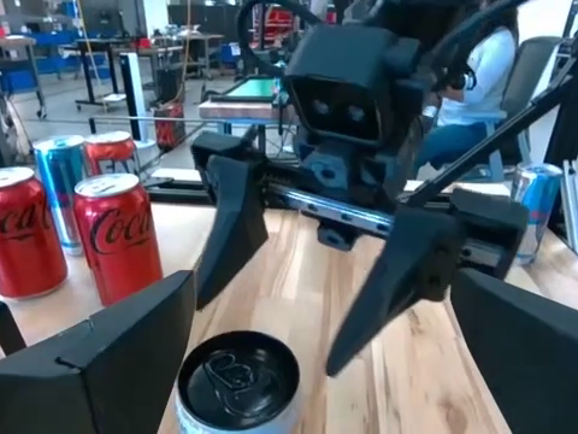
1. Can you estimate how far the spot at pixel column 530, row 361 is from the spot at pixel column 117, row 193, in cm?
Measured in 3D, the distance from the spot at pixel column 117, row 193 to the spot at pixel column 530, row 361 is 32.8 cm.
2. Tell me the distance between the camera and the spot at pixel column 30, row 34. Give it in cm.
Looking through the camera, the spot at pixel column 30, row 34 is about 433.2 cm away.
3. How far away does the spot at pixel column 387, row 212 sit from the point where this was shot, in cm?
The spot at pixel column 387, row 212 has a depth from the camera of 20.9 cm.
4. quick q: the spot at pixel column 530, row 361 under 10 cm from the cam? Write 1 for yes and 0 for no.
1
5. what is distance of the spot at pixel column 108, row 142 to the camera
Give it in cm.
Relative to the camera, the spot at pixel column 108, row 142 sits at a depth of 48.7 cm.
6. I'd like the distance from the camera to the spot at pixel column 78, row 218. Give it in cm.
The spot at pixel column 78, row 218 lies at roughly 33.5 cm from the camera.
